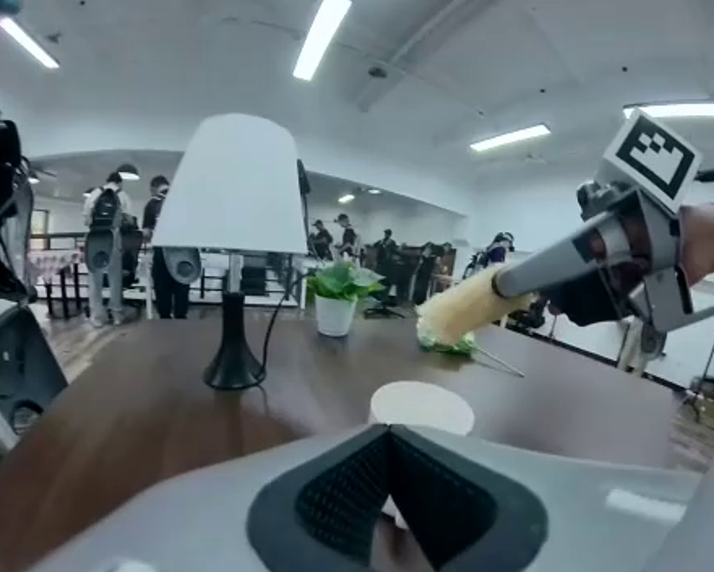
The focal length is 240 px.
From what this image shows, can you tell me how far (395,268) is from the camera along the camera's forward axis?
3471 mm

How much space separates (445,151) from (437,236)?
1660mm

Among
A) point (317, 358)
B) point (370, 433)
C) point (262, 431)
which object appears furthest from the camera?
point (317, 358)

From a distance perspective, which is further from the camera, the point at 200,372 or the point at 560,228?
the point at 560,228

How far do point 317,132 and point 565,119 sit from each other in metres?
3.455

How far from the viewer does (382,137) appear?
11.970 feet

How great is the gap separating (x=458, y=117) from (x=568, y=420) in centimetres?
414.0

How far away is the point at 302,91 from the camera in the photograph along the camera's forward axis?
9.631 feet

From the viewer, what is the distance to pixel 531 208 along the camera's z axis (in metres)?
3.487

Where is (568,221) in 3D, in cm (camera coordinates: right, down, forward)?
(324.4, -106.9, 294.1)

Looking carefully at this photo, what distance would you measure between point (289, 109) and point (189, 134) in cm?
133.9

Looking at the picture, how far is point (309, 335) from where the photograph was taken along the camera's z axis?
589 millimetres

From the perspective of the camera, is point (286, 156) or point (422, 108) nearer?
point (286, 156)

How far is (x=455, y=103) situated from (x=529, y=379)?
3819 mm

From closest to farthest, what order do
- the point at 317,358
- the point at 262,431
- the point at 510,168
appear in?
the point at 262,431, the point at 317,358, the point at 510,168

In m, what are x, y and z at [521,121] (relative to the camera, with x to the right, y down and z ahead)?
(2.272, -2.426, 2.687)

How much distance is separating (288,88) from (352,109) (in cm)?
100.4

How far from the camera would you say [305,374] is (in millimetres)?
394

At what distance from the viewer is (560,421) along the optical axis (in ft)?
0.881

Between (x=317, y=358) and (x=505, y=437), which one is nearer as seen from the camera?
(x=505, y=437)

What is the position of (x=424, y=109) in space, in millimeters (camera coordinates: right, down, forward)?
(944, -2670, 3167)

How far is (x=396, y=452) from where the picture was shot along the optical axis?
0.094 m

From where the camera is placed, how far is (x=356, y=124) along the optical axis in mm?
3427
